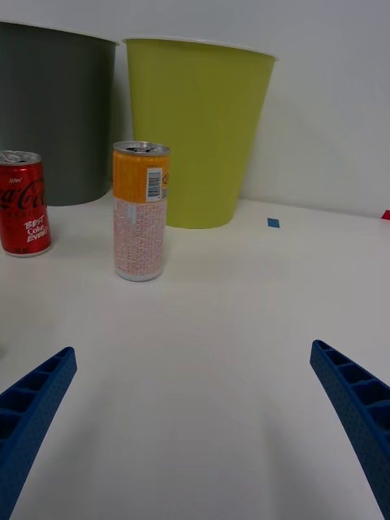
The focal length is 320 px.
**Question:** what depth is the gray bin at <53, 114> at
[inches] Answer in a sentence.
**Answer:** From where the picture was taken, the gray bin at <53, 114> is about 16.5 in away.

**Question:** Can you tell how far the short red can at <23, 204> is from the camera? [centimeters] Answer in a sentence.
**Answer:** The z-distance from the camera to the short red can at <23, 204> is 32.4 cm.

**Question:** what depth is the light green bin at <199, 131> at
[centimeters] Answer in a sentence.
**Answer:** From where the picture was taken, the light green bin at <199, 131> is about 39.5 cm away.

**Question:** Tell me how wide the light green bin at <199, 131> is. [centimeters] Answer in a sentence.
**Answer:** The light green bin at <199, 131> is roughly 17.2 cm across.

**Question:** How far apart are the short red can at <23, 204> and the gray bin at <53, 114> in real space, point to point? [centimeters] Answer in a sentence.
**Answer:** A straight line from the short red can at <23, 204> to the gray bin at <53, 114> would be 16.7 cm long.

